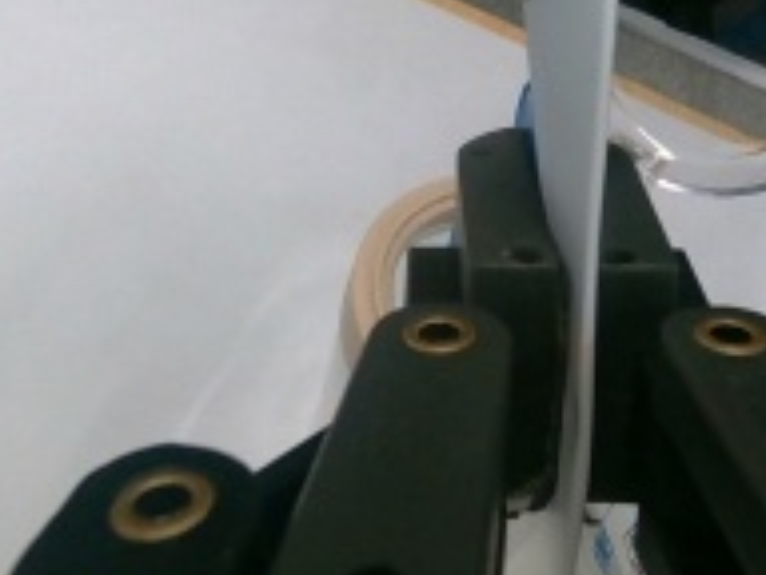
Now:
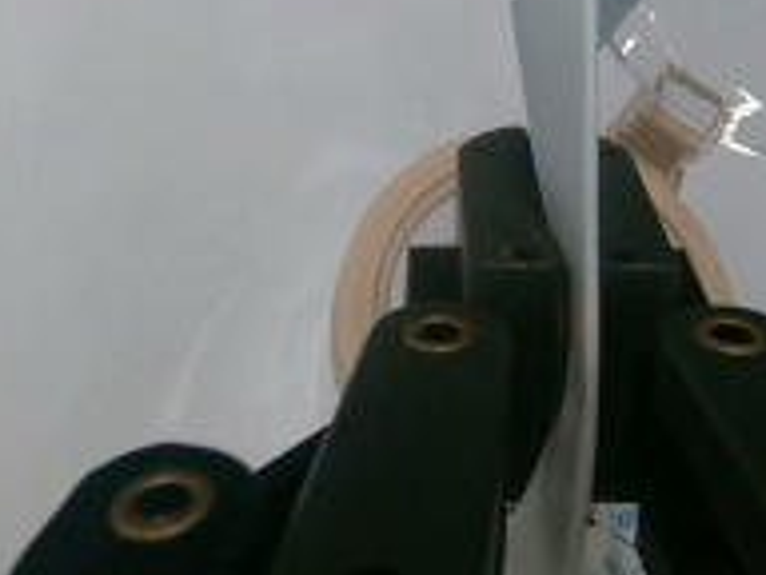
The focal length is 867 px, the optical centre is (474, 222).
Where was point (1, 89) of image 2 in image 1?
[68, 179]
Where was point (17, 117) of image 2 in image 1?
[78, 200]
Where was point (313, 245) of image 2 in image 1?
[316, 323]
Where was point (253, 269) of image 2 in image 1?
[262, 336]
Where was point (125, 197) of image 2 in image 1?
[159, 269]
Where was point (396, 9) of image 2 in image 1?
[401, 155]
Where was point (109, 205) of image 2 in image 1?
[145, 274]
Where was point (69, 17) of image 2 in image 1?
[133, 133]
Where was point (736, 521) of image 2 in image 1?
on the gripper
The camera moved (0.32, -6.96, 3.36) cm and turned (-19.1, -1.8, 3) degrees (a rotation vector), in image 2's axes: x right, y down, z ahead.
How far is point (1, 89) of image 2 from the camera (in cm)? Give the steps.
In image 1: (68, 179)
Lens distortion: small
With the camera's turn undone = (68, 179) rotated by (19.1, 1.8, -3) degrees = (64, -101)
Shift in y = -101 - 89 = -190 px
Pixels from centre = -101 - 222 = -323 px
Depth = (focal length · move down - pixels from centre · move ahead) / shift = (867 · (-6.96) - (-323) · 3.36) / (-190) = (-6034.32 - (-1085.28)) / (-190) = -4949.04 / (-190) = 26.0 cm
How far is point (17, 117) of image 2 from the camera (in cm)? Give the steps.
In image 1: (78, 200)
Lens distortion: small
With the camera's turn undone = (78, 200) rotated by (19.1, 1.8, -3) degrees = (79, -78)
Shift in y = -78 - 117 = -195 px
Pixels from centre = -78 - 222 = -300 px
Depth = (focal length · move down - pixels from centre · move ahead) / shift = (867 · (-6.96) - (-300) · 3.36) / (-195) = (-6034.32 - (-1008)) / (-195) = -5026.32 / (-195) = 25.8 cm
